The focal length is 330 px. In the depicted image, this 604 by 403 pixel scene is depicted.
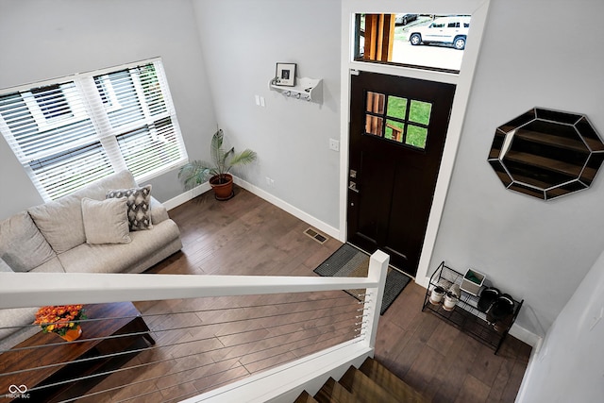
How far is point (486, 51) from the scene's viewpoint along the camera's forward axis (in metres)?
2.13

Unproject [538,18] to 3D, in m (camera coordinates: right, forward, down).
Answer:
(1.33, 1.89, -1.03)

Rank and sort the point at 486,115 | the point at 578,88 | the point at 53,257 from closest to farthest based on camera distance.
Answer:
the point at 578,88, the point at 486,115, the point at 53,257

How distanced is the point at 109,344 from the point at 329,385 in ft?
6.19

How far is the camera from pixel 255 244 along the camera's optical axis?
4.05 metres

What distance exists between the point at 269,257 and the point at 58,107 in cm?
272

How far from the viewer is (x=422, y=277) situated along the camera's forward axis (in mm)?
3389

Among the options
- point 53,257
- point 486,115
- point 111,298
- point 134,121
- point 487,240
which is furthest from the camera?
point 134,121

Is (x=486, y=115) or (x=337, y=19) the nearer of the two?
(x=486, y=115)

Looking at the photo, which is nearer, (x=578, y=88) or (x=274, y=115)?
(x=578, y=88)

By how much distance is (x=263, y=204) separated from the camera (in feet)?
15.7

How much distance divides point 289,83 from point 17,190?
2.96 meters

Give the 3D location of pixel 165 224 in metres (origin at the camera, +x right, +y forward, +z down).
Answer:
(-1.53, 3.76, 0.25)

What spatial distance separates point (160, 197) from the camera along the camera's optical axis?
4.64 metres

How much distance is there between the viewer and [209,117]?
476 centimetres

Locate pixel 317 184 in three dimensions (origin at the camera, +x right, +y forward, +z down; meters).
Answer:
(0.18, 3.94, -0.20)

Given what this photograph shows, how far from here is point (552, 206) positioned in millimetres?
2262

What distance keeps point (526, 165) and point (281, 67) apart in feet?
7.74

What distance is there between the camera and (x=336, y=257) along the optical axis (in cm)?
385

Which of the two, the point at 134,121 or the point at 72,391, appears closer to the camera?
the point at 72,391

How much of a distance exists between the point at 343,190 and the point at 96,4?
312 centimetres

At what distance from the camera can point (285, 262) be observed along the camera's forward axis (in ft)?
12.4

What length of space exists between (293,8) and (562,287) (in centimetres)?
316
